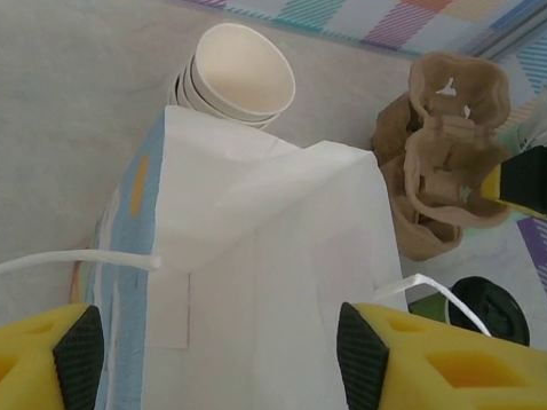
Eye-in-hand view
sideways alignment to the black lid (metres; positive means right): 0.27
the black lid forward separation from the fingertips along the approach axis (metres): 0.25
